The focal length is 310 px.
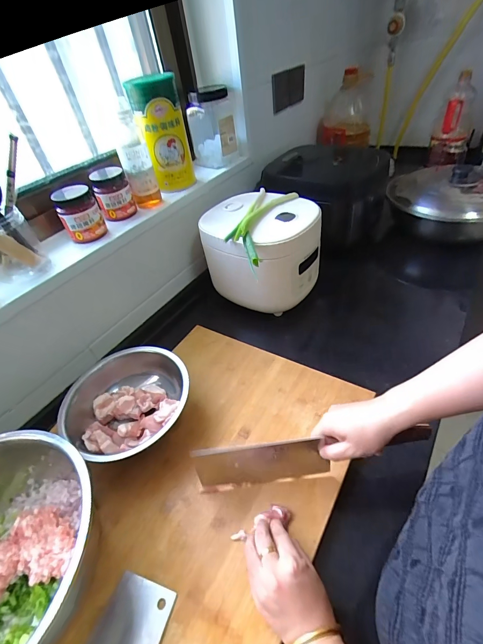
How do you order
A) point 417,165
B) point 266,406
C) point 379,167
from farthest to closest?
point 417,165 > point 379,167 > point 266,406

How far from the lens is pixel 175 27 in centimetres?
68.7

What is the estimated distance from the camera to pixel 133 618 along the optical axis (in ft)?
1.152

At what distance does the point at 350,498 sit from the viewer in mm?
543

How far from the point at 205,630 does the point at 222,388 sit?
1.021 feet

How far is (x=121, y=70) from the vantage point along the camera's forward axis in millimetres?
1423

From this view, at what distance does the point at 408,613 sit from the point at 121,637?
30.4cm

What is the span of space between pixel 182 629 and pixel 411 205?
2.886ft

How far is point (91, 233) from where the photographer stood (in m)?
0.575

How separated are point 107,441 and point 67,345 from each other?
0.207 meters

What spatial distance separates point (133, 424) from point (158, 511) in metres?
0.131

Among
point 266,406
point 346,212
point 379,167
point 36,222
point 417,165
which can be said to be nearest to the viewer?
point 266,406

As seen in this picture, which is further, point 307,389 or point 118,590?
point 307,389

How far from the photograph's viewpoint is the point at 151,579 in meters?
0.374

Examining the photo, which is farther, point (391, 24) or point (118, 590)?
point (391, 24)

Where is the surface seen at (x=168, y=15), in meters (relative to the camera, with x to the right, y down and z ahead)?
(-0.157, -0.660, 0.675)

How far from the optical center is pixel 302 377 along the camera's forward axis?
0.549m

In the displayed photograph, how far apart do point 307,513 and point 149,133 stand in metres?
0.712

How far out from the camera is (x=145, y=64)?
774 mm

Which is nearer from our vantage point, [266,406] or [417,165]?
[266,406]

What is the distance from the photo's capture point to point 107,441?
47.8 centimetres

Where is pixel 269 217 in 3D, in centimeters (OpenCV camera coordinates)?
(5.2, -19.8, 59.3)

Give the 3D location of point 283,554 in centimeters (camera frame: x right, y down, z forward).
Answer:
(4.4, 24.4, 32.8)
